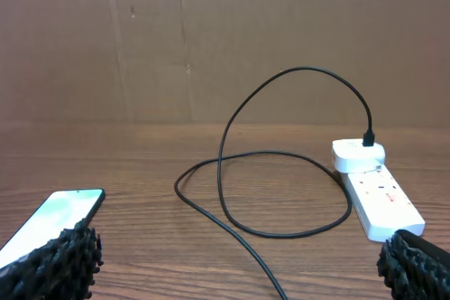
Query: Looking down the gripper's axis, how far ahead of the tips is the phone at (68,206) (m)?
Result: 0.235 meters
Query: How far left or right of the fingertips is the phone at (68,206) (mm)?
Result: left by 237 millimeters
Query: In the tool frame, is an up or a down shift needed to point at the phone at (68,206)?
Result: down
